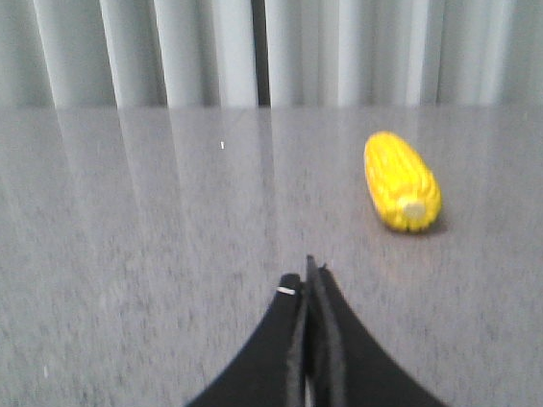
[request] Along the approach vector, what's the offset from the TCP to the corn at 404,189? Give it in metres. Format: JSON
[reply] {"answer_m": 0.235}
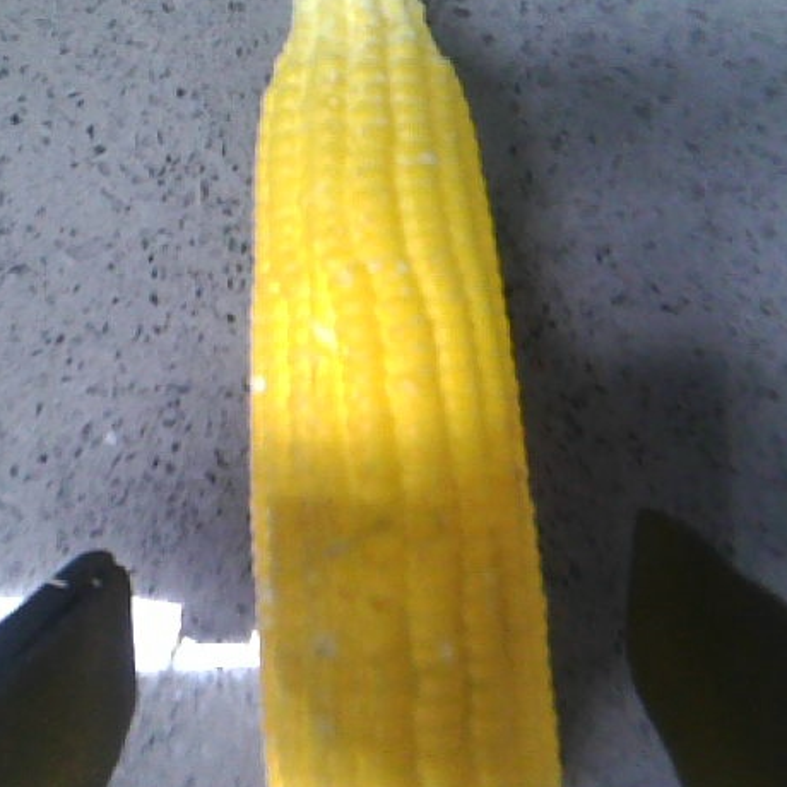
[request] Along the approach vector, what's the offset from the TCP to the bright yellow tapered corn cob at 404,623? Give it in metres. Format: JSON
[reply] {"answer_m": 0.012}
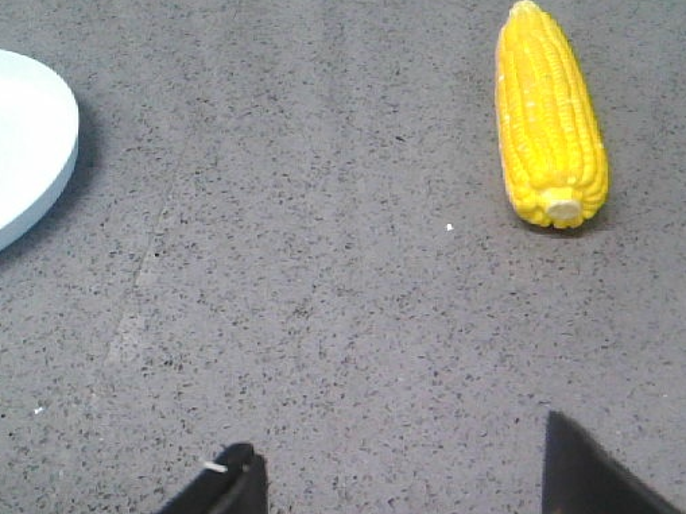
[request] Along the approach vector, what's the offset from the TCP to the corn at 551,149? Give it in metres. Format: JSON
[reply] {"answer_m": 0.235}
